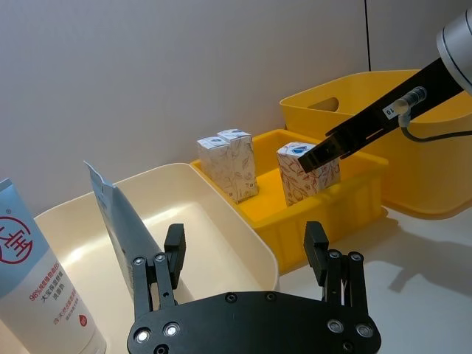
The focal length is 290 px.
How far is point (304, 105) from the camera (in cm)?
52.8
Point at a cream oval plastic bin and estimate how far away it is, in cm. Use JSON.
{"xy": [228, 258], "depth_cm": 34.6}
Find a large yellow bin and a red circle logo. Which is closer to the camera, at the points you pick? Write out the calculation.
Large yellow bin: at (428, 176), depth ≈ 29.8 cm
Red circle logo: at (15, 235), depth ≈ 22.2 cm
Comparison: 22.2 < 29.8
Closer to the camera: red circle logo
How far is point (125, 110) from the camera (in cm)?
43.0
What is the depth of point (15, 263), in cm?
21.2
